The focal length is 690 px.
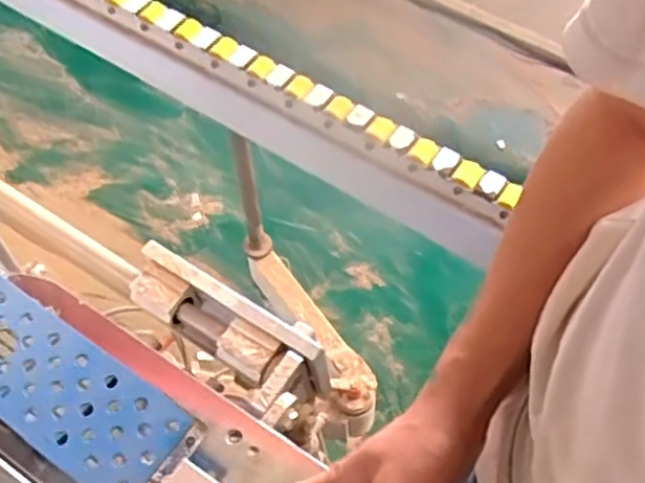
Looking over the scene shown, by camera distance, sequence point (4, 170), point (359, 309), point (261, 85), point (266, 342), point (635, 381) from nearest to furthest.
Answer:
1. point (635, 381)
2. point (266, 342)
3. point (261, 85)
4. point (359, 309)
5. point (4, 170)

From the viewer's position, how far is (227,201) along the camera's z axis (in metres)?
1.724

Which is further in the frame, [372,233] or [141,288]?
[372,233]

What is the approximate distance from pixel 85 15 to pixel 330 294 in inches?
35.73

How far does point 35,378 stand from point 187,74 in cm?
41.4

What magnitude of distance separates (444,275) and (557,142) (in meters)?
1.274

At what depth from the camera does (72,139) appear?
1809 millimetres

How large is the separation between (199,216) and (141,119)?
1.049 ft

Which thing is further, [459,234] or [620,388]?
[459,234]

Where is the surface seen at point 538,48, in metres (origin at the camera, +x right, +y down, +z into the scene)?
(0.566, -0.502, 1.846)

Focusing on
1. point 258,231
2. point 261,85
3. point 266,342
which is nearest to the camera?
point 266,342

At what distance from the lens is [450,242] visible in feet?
2.520

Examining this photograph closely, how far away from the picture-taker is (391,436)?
455 mm

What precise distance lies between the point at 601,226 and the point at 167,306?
398 mm

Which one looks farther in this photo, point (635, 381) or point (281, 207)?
point (281, 207)

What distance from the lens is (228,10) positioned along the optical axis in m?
2.026

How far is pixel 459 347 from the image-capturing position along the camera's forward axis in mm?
461

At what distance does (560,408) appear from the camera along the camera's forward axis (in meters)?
0.389

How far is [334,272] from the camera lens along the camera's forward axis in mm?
1634

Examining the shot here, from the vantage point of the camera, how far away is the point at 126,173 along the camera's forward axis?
1.775 metres

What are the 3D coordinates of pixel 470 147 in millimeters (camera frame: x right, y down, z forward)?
(393, -246, 1852)

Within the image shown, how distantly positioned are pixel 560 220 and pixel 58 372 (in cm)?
36.8

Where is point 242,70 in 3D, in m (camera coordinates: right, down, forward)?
(-0.083, -0.177, 0.743)
